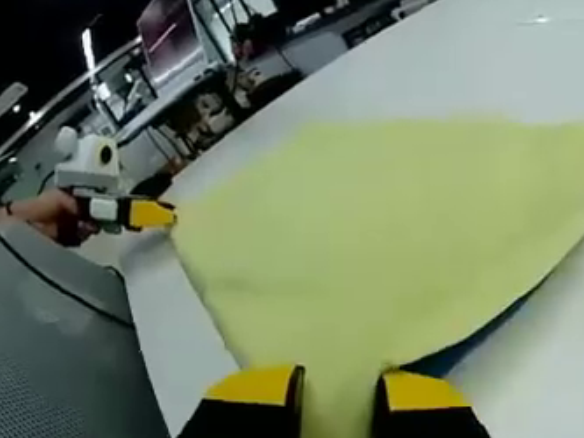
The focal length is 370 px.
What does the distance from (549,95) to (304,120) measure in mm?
328

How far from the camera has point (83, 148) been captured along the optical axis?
395 millimetres

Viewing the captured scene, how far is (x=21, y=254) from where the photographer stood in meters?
0.282

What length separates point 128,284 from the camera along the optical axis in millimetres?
365

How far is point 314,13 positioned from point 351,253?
3046 mm

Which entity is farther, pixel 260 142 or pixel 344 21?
pixel 344 21

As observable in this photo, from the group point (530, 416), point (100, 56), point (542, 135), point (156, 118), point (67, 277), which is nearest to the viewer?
point (530, 416)

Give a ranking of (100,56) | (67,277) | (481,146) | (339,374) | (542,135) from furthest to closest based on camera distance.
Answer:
1. (100,56)
2. (67,277)
3. (481,146)
4. (542,135)
5. (339,374)

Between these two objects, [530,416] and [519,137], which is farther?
[519,137]

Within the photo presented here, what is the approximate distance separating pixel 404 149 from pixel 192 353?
0.210 metres

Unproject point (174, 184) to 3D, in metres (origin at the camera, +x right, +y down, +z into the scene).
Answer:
(-0.201, -0.056, 0.609)

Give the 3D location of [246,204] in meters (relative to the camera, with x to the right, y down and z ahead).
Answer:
(-0.043, -0.014, 0.347)

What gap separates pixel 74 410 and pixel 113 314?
0.139 meters

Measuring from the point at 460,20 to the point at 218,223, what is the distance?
567mm

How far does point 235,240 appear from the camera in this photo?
0.962 feet

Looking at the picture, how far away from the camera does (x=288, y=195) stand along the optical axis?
0.313 meters

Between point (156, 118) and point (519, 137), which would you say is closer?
point (519, 137)

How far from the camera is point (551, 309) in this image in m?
0.114

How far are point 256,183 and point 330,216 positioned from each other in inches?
5.91

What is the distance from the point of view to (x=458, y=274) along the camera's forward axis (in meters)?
0.146

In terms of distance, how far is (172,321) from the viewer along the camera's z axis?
0.856 ft

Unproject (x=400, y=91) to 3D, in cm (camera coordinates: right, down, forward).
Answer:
(12.2, -14.4, 38.9)

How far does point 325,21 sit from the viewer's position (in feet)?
7.610
